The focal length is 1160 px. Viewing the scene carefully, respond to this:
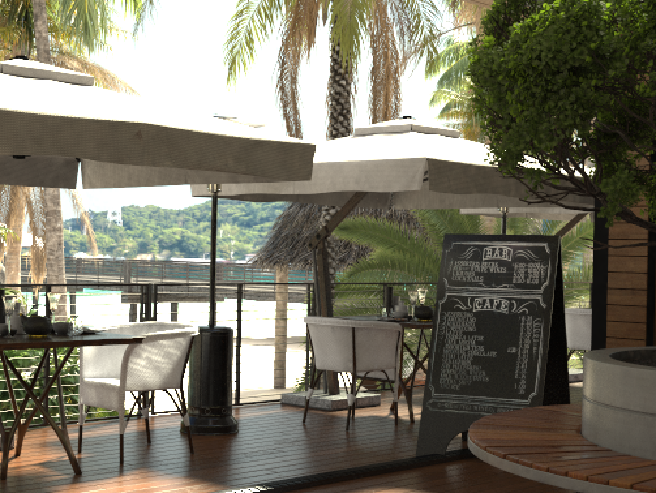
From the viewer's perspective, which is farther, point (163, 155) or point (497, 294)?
point (497, 294)

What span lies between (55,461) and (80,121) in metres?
2.28

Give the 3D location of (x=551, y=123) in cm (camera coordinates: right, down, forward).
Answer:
(75, -42, 391)

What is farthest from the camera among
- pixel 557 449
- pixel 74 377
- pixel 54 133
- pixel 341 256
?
pixel 341 256

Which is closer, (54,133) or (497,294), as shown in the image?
(54,133)

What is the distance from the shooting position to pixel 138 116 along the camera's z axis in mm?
5863

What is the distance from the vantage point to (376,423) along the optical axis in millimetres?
8534

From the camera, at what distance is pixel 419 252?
15.8 m

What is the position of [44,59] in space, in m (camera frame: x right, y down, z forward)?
(-6.41, -4.24, 26.27)

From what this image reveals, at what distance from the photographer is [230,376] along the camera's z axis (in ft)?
26.0

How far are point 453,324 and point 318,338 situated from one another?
134 centimetres

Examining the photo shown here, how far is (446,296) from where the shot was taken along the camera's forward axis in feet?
24.1

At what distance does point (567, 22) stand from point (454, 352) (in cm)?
371

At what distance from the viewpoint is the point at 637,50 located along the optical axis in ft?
11.9

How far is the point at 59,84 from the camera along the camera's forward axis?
20.7 ft

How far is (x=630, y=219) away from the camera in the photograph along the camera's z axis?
4673mm

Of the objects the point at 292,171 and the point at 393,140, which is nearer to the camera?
the point at 292,171

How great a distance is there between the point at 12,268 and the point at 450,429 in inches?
947

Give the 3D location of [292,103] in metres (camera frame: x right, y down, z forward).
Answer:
(-0.51, -2.08, 16.83)

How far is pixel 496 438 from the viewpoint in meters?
4.61

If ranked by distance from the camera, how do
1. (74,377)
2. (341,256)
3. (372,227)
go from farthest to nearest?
1. (341,256)
2. (372,227)
3. (74,377)

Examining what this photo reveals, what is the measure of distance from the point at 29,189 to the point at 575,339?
18.9 m

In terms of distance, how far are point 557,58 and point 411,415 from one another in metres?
5.24
